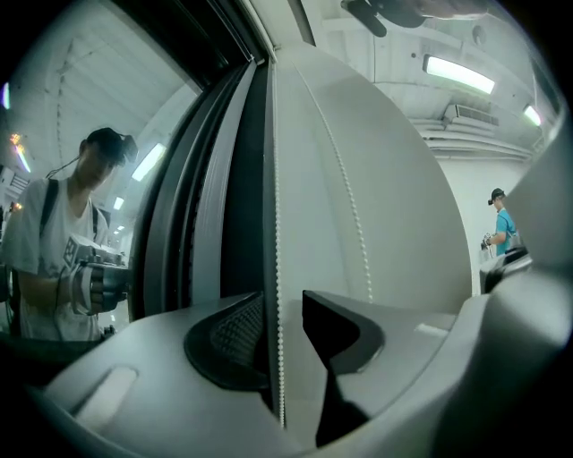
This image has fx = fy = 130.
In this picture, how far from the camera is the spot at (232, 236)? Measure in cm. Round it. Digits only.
13

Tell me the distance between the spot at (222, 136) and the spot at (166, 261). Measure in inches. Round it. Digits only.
6

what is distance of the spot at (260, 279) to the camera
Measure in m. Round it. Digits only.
0.12

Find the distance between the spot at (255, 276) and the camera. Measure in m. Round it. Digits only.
0.12

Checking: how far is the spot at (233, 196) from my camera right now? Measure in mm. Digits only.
143

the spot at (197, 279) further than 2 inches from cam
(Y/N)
Y

